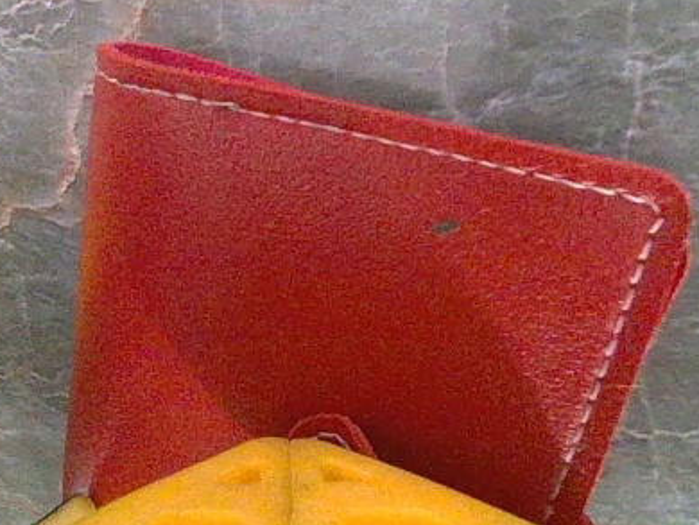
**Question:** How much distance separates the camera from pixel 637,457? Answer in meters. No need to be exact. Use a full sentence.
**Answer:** The range from the camera to pixel 637,457 is 0.10 m.

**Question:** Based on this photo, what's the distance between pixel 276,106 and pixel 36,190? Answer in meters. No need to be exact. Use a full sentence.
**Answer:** The distance from pixel 276,106 to pixel 36,190 is 0.05 m.

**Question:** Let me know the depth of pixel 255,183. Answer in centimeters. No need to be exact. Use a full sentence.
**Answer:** The camera sees pixel 255,183 at a depth of 9 cm.

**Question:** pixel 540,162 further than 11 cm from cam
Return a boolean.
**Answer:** false

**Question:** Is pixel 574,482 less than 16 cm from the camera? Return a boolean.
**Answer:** true

